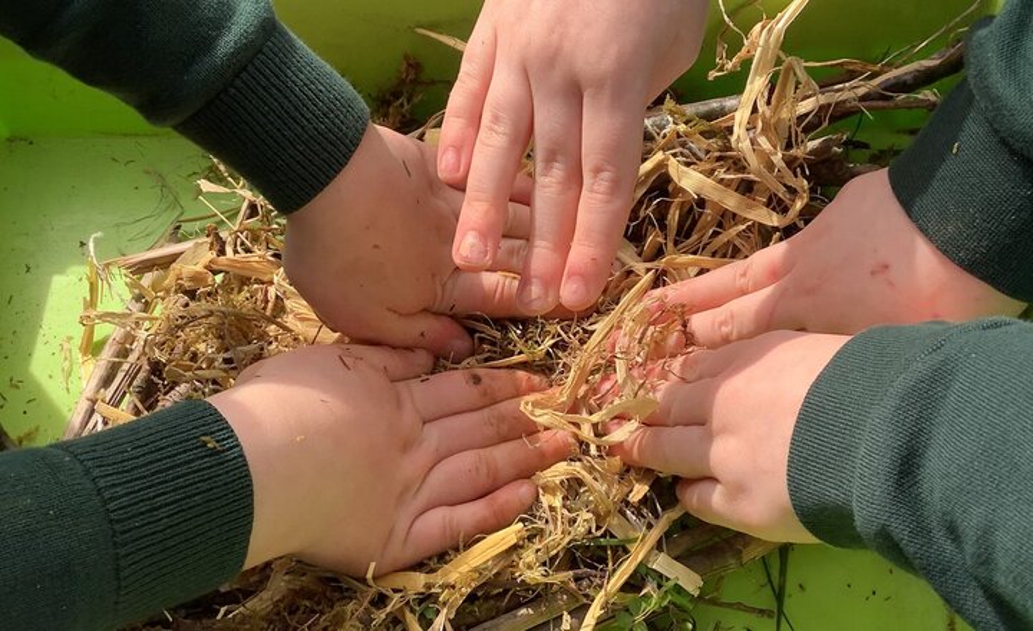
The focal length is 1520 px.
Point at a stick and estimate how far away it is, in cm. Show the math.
Pixel: (875, 91)
Opposite edges: (646, 122), (961, 65)
Apparent size = √((961 - 646)² + (122 - 65)²) = 320 px
True size ≈ 11.5 cm
Depth = focal length · true size / apparent size = 1520 · 11.5 / 320 = 54.6 cm
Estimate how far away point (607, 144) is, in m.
0.467
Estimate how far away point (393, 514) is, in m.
0.498
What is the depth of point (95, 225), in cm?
59.9
